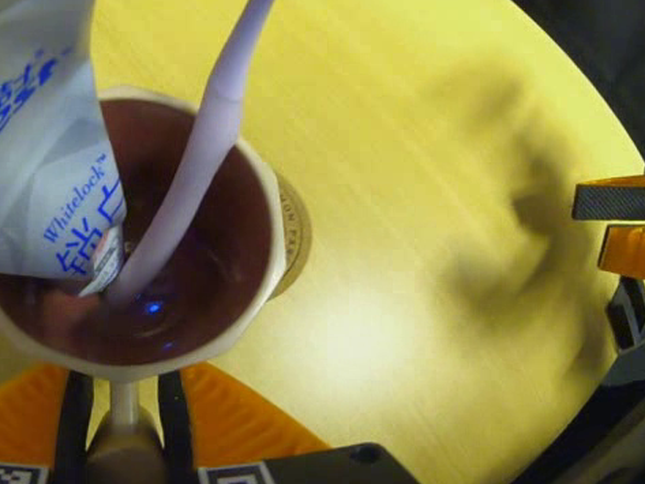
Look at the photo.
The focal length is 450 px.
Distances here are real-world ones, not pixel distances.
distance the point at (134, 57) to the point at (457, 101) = 26.5 centimeters
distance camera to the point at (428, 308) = 29.2 centimeters
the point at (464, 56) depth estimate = 37.2 centimeters
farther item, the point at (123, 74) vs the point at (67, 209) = the point at (123, 74)
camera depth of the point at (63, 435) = 8.3 centimeters
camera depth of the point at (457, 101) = 34.9 centimeters
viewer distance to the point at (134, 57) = 24.8 centimeters
